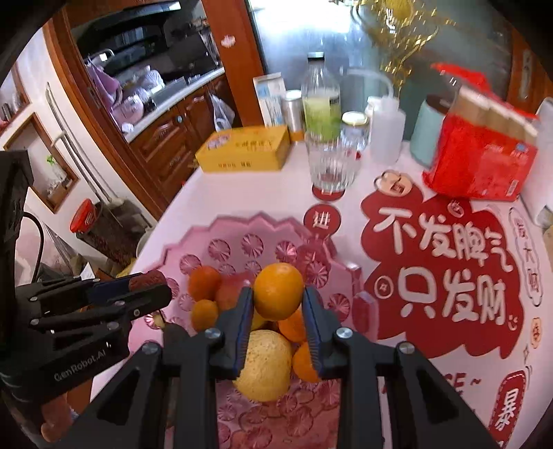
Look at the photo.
From where the picture was taken, the smooth orange at (x=278, y=290) is about 11.1 cm away.
The breadth of the smooth orange at (x=278, y=290) is about 2.9 cm.
